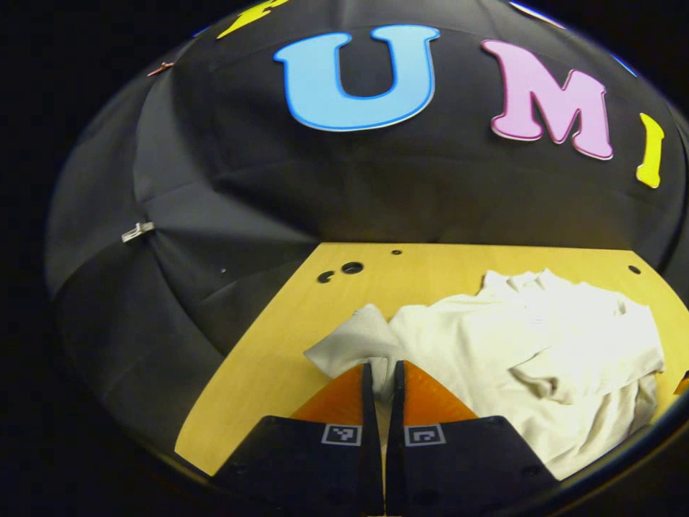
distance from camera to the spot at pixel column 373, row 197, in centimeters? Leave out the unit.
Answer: 50.3
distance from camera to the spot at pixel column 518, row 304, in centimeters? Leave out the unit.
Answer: 30.2
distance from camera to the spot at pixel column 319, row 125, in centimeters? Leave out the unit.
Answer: 38.7
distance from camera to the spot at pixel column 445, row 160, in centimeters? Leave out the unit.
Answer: 39.2
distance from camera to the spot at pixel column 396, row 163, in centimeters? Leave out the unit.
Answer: 42.6
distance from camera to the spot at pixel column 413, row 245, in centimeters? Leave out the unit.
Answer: 58.1
